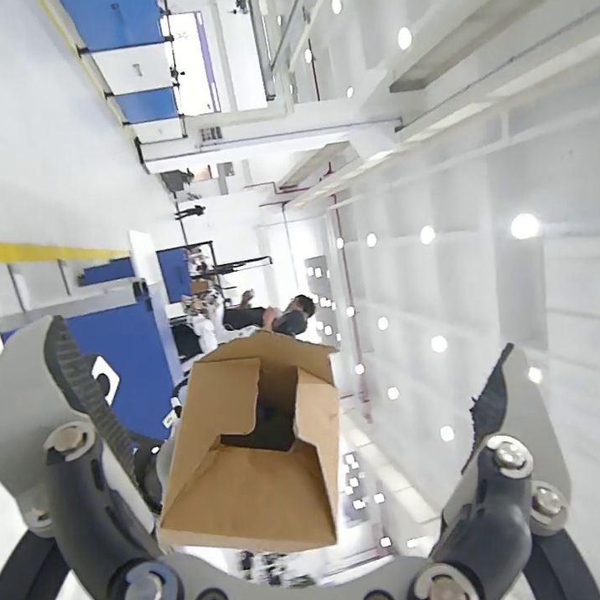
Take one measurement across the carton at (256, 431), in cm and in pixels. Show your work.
Physical span ≈ 9.6 cm
Opposite edges: (246, 549), (266, 333)
Apparent span = √((266 − 246)² + (549 − 333)²) = 217 px
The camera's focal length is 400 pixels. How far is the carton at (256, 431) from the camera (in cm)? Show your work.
Depth = focal length × physical span ÷ apparent span = 400 × 9.6 ÷ 217 = 17.7 cm
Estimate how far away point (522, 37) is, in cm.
398.5
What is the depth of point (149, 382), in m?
1.077
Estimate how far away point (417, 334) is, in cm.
646.8
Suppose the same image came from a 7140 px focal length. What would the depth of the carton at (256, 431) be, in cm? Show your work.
Depth = focal length × physical span ÷ apparent span = 7140 × 9.6 ÷ 217 = 315.9 cm
